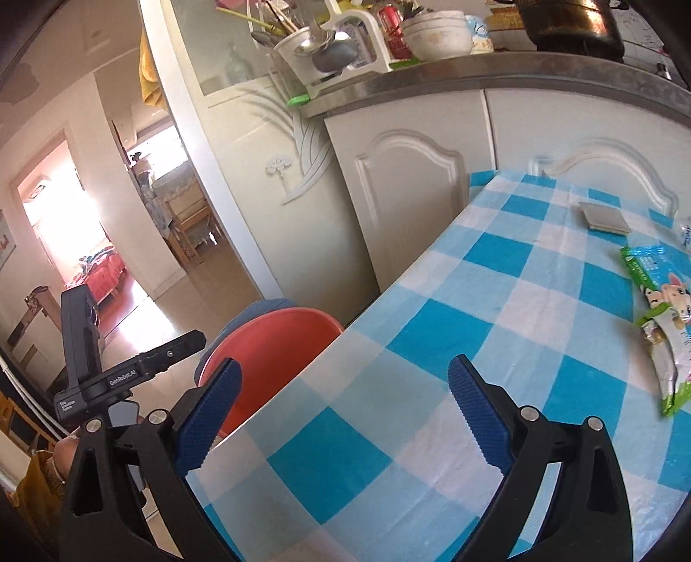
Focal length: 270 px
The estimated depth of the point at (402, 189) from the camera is 21.8in.
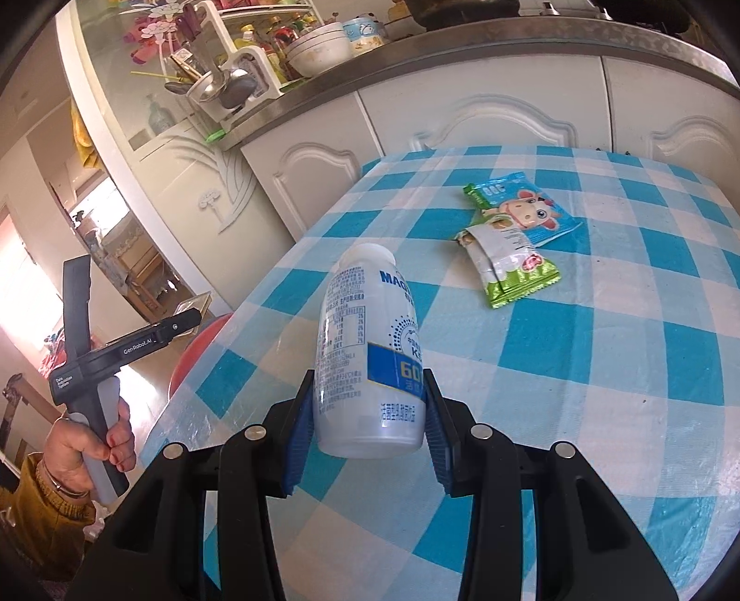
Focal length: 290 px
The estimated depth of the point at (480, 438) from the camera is 2.8in.
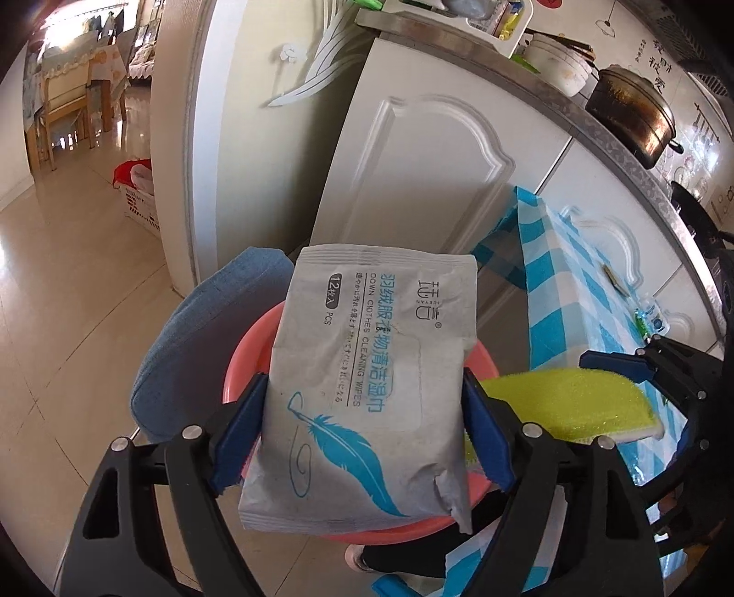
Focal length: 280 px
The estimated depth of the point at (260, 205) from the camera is 22.5in.
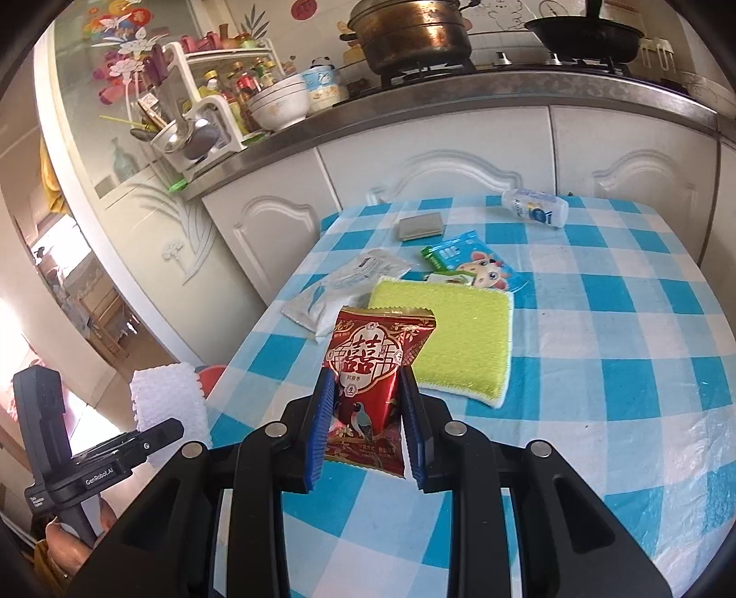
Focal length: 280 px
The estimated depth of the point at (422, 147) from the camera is 16.2in.
